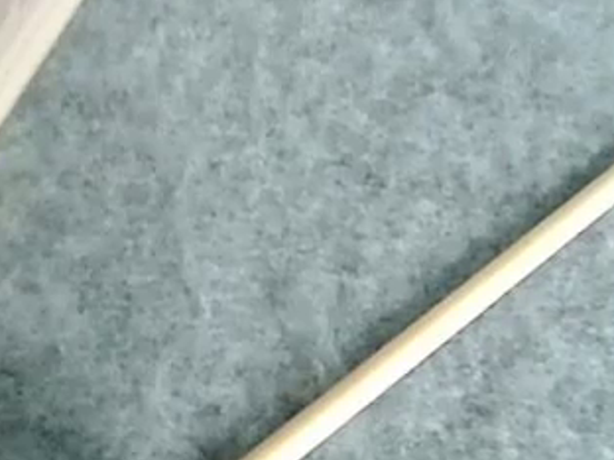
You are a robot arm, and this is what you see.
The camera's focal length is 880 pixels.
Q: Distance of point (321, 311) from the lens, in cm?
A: 15.1 cm
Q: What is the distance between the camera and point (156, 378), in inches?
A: 5.4 in
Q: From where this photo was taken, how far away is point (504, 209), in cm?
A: 16.8 cm
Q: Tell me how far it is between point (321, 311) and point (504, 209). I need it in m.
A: 0.041 m
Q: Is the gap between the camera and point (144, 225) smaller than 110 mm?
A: no
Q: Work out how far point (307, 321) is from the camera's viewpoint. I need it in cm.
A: 14.9 cm
